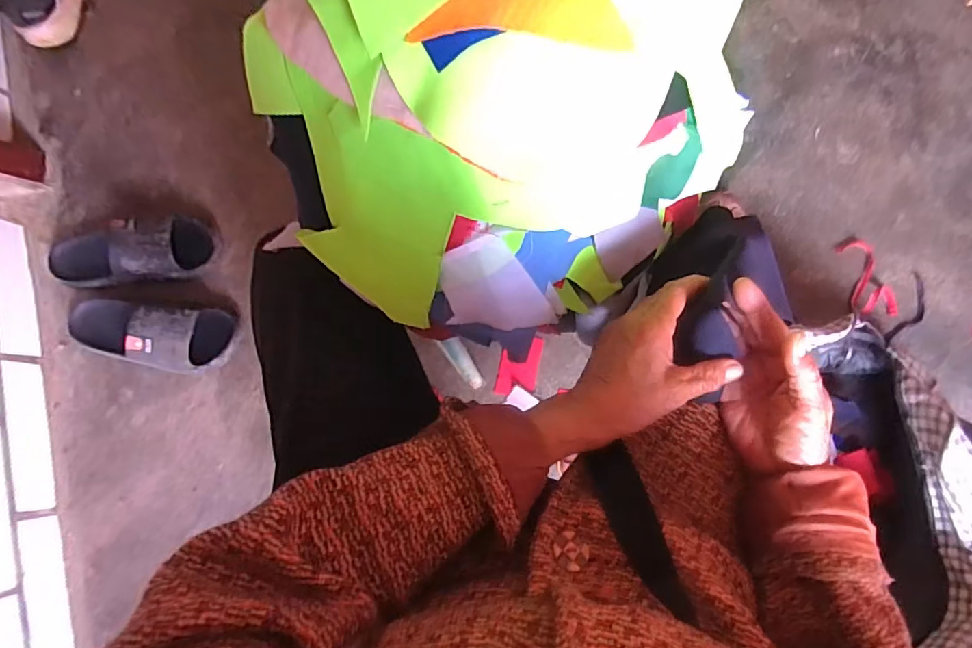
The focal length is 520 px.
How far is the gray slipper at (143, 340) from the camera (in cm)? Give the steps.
Edges: (67, 328), (233, 343)
True size across the line of sight: about 26.4 cm
Size in pixels = sqrt((233 - 67)^2 + (343 - 328)^2) = 167 px
Distance from the camera = focal length * true size / size in pixels = 520 * 26.4 / 167 = 82.2 cm
